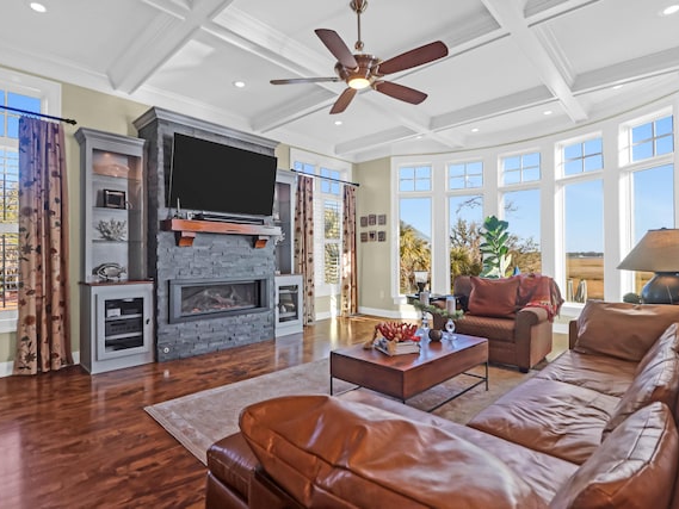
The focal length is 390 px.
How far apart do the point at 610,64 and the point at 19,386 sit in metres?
6.58

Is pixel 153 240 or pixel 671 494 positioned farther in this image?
pixel 153 240

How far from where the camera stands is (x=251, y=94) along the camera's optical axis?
480 cm

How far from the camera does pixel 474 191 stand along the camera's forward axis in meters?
6.75

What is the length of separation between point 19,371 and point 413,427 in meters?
4.39

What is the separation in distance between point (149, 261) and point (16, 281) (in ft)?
4.01

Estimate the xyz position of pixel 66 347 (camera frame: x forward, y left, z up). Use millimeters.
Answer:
(3979, 2844, -968)

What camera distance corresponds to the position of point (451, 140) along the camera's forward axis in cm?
645

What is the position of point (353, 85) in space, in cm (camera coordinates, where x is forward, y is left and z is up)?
(310, -11, 134)

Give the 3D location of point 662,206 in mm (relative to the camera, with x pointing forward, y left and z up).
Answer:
(4845, -3891, 575)

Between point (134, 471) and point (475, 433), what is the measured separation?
6.08ft

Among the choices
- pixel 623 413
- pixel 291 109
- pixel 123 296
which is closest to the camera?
pixel 623 413

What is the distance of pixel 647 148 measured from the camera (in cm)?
499

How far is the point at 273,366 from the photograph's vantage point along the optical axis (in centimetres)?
412

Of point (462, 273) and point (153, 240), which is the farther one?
point (462, 273)

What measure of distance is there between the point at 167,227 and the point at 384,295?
13.8ft

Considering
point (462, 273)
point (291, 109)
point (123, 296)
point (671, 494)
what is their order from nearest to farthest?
point (671, 494) → point (123, 296) → point (291, 109) → point (462, 273)

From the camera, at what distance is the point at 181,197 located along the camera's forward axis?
4497 millimetres

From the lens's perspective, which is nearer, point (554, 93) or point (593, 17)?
point (593, 17)

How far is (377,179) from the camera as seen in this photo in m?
7.41

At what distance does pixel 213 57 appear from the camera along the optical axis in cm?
389

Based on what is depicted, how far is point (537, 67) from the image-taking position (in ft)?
12.6

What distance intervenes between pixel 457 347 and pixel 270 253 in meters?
3.07
